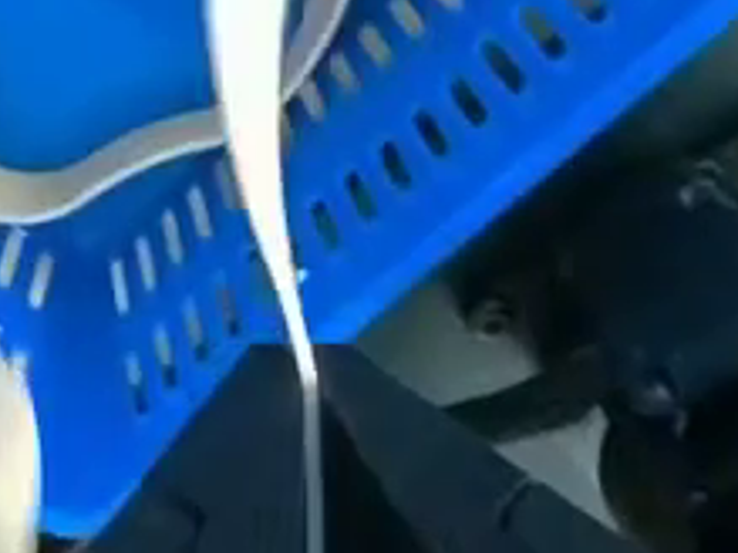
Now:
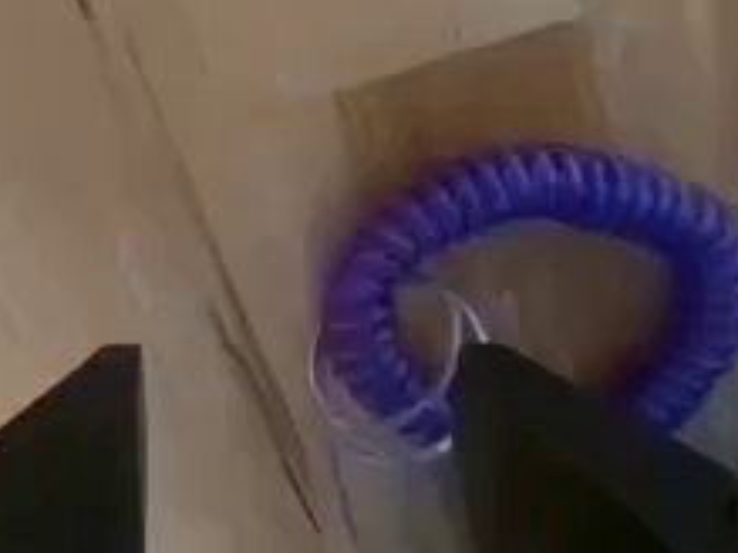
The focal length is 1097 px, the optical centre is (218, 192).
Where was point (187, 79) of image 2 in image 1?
out of view
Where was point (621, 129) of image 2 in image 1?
out of view
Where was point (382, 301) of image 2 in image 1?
out of view
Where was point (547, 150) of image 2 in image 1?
out of view
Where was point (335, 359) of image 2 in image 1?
out of view
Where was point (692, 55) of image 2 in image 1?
out of view
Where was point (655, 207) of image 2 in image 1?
out of view
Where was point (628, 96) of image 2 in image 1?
out of view
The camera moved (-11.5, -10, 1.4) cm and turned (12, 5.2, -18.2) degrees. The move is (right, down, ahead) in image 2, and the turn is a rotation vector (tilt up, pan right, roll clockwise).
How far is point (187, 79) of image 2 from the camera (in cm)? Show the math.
Match in image 1: out of view, so can't triangulate
Depth ≈ 13.2 cm
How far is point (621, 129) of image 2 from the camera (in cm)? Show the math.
Match in image 1: out of view, so can't triangulate
Depth ≈ 13.6 cm
